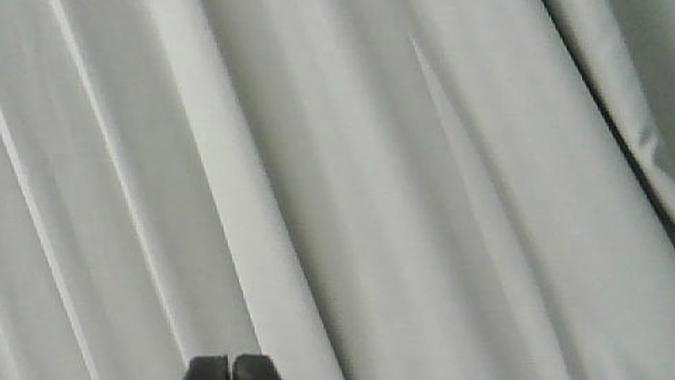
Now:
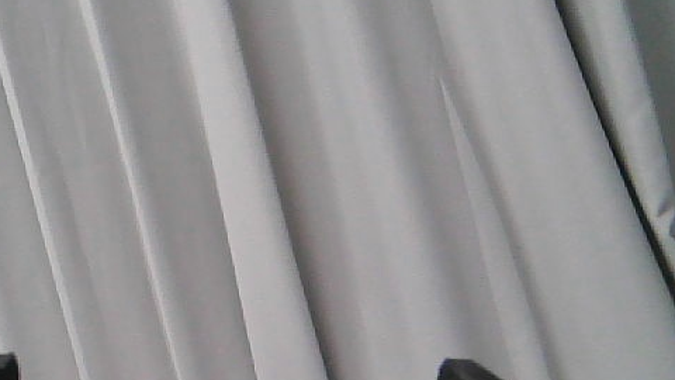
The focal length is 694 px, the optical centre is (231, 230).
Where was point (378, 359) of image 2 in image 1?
[381, 324]
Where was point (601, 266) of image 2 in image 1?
[591, 207]
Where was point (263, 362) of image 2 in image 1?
[267, 339]
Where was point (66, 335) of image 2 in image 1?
[72, 334]
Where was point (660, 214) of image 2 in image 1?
[641, 145]
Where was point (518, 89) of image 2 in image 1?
[488, 37]
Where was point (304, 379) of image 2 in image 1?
[309, 352]
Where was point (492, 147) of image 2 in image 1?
[469, 98]
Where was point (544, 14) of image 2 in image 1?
out of view
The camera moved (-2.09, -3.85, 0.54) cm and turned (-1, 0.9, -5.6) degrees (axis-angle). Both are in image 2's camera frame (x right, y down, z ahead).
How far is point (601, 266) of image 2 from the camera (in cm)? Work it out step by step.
Match in image 1: (591, 207)
Lens distortion: small
Corrected for the turn = (591, 207) rotated by (1, -0.9, 5.6) degrees = (579, 230)
Shift in y = 230 - 266 = -36 px
Pixels from centre = 230 - 230 = 0 px
Depth = (focal length × move down - pixels from centre × move ahead) / shift = (694 × (-3.85) - 0 × 0.54) / (-36) = (-2671.9 - 0) / (-36) = -2671.9 / (-36) = 74.2 cm
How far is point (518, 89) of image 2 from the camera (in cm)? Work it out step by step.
Match in image 1: (488, 37)
Lens distortion: small
Corrected for the turn = (488, 37) rotated by (1, -0.9, 5.6) degrees = (495, 51)
Shift in y = 51 - 89 = -38 px
Pixels from centre = 51 - 230 = -179 px
Depth = (focal length × move down - pixels from centre × move ahead) / shift = (694 × (-3.85) - (-179) × 0.54) / (-38) = (-2671.9 - (-96.66)) / (-38) = -2575.24 / (-38) = 67.8 cm
